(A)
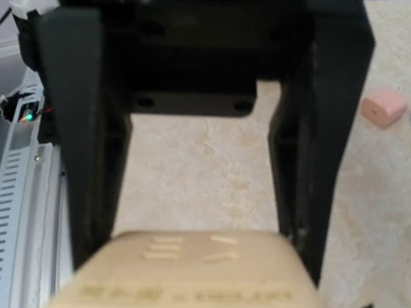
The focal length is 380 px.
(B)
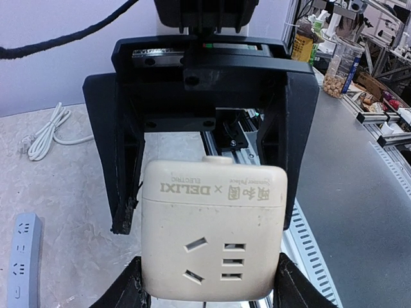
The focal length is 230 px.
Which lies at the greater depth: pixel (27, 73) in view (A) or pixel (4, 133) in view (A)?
Comparing pixel (4, 133) in view (A) and pixel (27, 73) in view (A), the more distant object is pixel (27, 73) in view (A).
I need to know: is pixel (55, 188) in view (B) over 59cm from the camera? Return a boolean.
False
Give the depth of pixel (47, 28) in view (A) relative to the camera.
Judging by eye, pixel (47, 28) in view (A) is 10.0cm from the camera.
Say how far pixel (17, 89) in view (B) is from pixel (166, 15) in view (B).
The 3D distance between pixel (17, 89) in view (B) and pixel (166, 15) in view (B) comes to 75.5cm.
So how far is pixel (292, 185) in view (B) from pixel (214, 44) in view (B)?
Taking depth into account, pixel (292, 185) in view (B) and pixel (214, 44) in view (B) are 8.1cm apart.
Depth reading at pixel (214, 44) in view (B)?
Along the camera's viewing axis, pixel (214, 44) in view (B) is 10.8cm out.
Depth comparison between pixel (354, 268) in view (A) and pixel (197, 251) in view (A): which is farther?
Looking at pixel (354, 268) in view (A) and pixel (197, 251) in view (A), the one further back is pixel (354, 268) in view (A).
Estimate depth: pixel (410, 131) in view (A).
The z-distance from the camera to pixel (410, 131) in view (A) is 44.7cm.
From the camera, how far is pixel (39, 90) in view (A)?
In camera coordinates, pixel (39, 90) in view (A) has a depth of 55.6cm.
